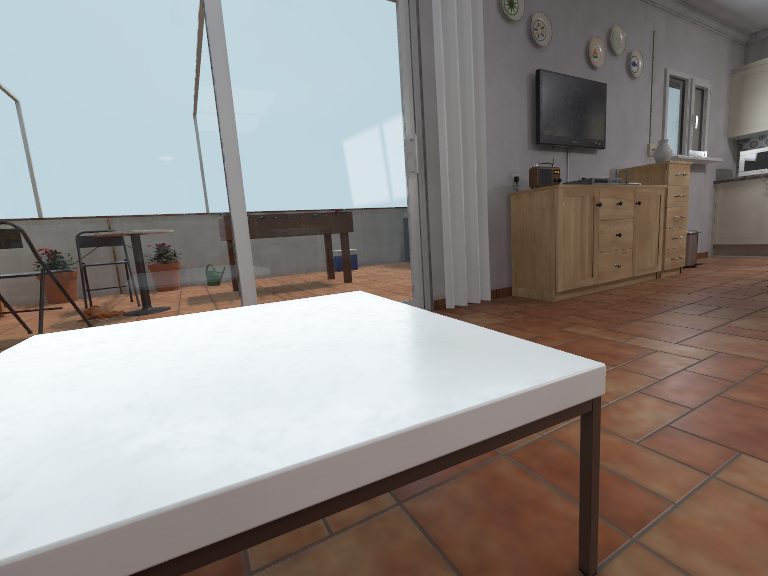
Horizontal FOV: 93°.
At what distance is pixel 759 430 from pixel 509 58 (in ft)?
8.797

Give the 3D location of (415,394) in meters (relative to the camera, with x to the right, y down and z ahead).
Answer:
(0.040, 0.136, 0.465)

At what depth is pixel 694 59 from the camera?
3.885 meters

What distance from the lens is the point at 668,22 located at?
358.5cm

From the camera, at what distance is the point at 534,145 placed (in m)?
2.867

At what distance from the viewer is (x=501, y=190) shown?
274.7 centimetres

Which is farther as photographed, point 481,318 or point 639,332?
point 481,318

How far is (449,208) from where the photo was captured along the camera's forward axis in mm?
2346

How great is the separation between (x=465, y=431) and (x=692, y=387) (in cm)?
118.2

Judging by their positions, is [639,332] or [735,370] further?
[639,332]

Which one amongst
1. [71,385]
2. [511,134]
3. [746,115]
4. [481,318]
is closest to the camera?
[71,385]

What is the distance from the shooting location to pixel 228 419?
432mm

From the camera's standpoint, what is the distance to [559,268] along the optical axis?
2511 millimetres

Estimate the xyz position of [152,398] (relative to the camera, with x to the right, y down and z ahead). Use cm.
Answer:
(-32.4, 15.5, 50.8)

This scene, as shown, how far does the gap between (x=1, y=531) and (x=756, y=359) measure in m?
2.001

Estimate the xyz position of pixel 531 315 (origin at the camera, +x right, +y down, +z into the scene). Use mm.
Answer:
(906, 169, 2229)

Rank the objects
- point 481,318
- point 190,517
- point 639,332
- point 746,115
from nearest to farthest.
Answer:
point 190,517, point 639,332, point 481,318, point 746,115

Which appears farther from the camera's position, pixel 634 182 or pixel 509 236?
pixel 634 182

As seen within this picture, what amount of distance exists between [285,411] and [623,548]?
0.630 m

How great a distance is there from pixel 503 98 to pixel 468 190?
82.1 cm

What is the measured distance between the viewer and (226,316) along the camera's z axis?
3.451ft

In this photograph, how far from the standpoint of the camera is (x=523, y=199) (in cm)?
268.0

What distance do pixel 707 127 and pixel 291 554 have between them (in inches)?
221.26
